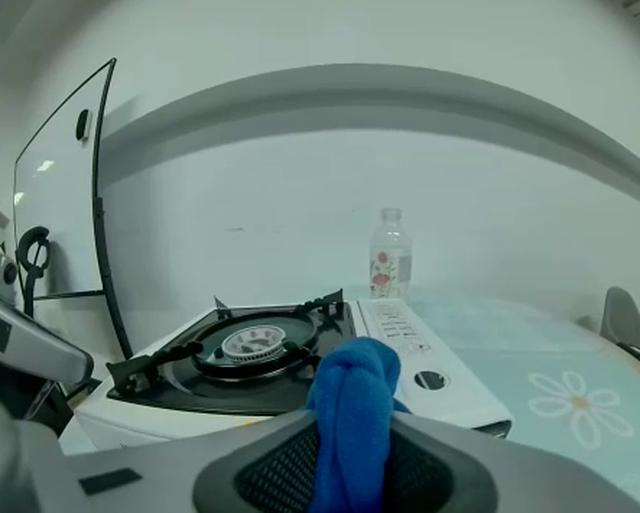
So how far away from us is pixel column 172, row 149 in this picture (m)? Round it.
0.86 metres

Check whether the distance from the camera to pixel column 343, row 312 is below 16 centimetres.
no

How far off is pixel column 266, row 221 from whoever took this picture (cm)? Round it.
83 centimetres

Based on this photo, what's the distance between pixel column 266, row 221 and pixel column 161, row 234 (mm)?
516 millimetres

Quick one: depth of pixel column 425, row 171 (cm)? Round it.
72 centimetres

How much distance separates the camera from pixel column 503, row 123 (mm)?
653 millimetres

